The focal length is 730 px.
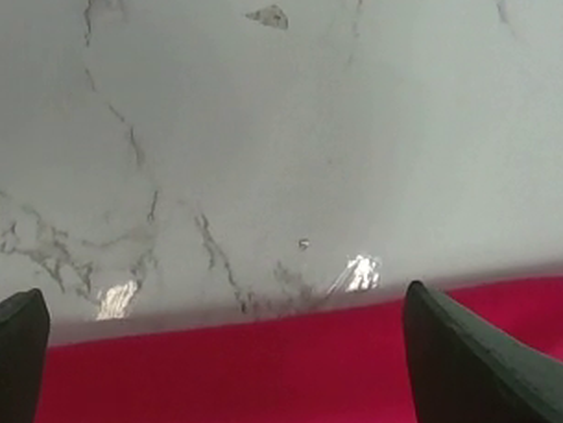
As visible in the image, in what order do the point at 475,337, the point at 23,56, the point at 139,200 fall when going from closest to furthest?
1. the point at 475,337
2. the point at 23,56
3. the point at 139,200

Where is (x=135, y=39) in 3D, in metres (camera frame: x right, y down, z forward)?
(-0.035, -0.041, 0.169)

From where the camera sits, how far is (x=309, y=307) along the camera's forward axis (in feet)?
0.686

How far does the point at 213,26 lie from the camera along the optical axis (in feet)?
0.581

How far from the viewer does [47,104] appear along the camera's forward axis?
0.163 metres

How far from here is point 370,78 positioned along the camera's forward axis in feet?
0.659

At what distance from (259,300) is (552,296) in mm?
104

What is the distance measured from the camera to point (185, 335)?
0.620ft

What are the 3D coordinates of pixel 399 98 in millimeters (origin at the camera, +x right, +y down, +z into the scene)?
(33, -32, 207)

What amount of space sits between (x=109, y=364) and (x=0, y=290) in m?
0.032

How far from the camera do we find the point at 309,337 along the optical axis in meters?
0.206

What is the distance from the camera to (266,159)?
0.630 ft

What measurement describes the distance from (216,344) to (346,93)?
76 mm

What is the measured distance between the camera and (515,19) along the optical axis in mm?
220

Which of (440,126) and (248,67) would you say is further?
(440,126)

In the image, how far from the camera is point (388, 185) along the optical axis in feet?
0.695

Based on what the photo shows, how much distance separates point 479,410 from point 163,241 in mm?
99

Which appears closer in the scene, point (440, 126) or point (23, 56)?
point (23, 56)

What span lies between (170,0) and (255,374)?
3.96 inches

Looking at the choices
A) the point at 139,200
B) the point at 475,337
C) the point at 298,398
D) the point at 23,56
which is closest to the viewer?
the point at 475,337

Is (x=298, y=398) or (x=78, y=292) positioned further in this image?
(x=298, y=398)

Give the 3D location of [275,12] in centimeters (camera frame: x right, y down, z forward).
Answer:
(-0.2, -5.1, 18.4)

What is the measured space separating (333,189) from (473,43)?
0.198 ft
